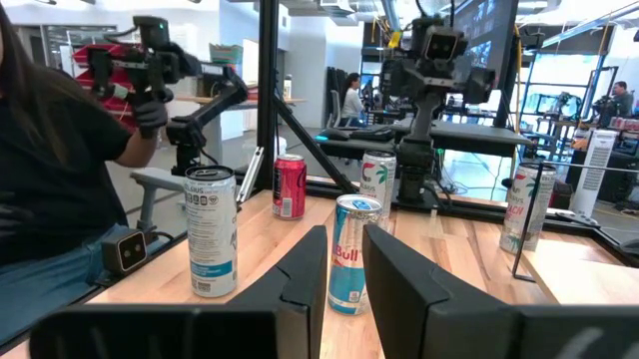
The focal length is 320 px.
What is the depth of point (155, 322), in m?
0.035
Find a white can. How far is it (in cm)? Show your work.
Position in the image: (375, 180)
Opposite edges: (359, 187), (393, 191)
Apparent span = √((393 − 359)² + (191 − 187)²) = 34 px
Actual span ≈ 5.8 cm
Distance = focal length × actual span / apparent span = 320 × 5.8 / 34 = 54.6 cm
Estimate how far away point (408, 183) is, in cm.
73.5
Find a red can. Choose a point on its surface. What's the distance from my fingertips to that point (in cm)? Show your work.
Where the fingertips would meet: at (348, 237), depth ≈ 10.9 cm
Red can: at (290, 176), depth ≈ 60.0 cm
Forward = object depth − fingertip depth = 60.0 − 10.9 = 49.1 cm
Right of the fingertips ≈ -6.0 cm
Down from the fingertips ≈ -3.0 cm
Total distance = √(forward² + right² + down²) = √(49.1² + (-6.0)² + (-3.0)²) = 49.6 cm
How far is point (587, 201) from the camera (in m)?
3.241
